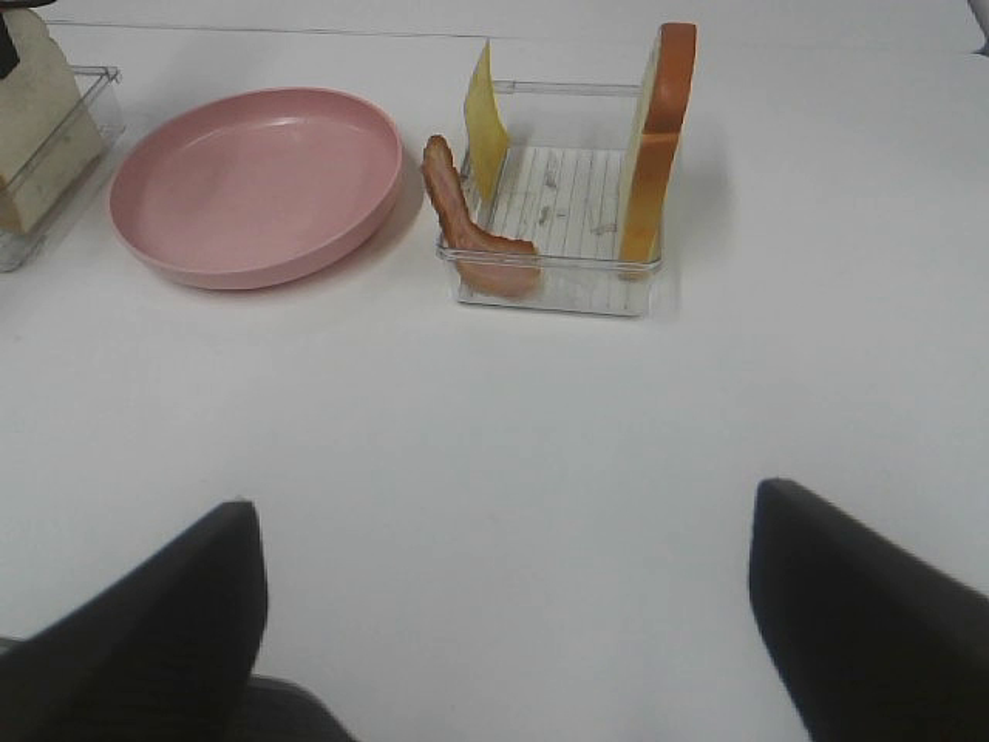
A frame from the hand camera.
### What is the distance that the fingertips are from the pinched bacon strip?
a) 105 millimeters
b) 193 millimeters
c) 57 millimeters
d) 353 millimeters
d) 353 millimeters

